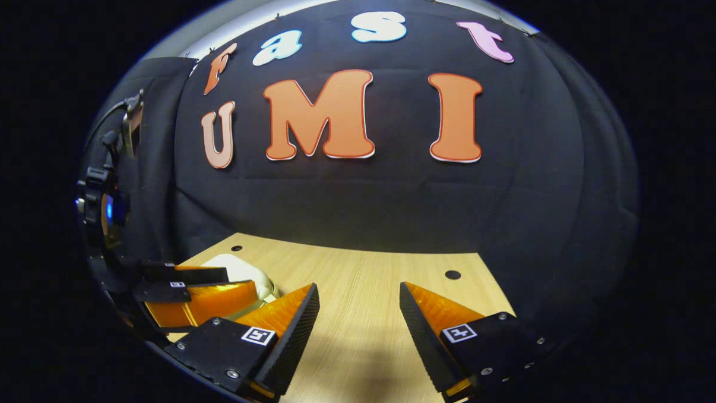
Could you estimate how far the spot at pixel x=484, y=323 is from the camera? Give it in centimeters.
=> 6.1 cm.
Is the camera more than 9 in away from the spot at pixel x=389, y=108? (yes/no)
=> Yes.
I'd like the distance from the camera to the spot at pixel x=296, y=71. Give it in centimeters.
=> 43.6 cm.
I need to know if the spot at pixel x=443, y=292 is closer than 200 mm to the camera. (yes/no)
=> No.
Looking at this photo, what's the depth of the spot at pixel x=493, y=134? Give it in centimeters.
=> 40.4 cm.
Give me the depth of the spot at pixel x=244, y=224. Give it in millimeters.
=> 706 mm.
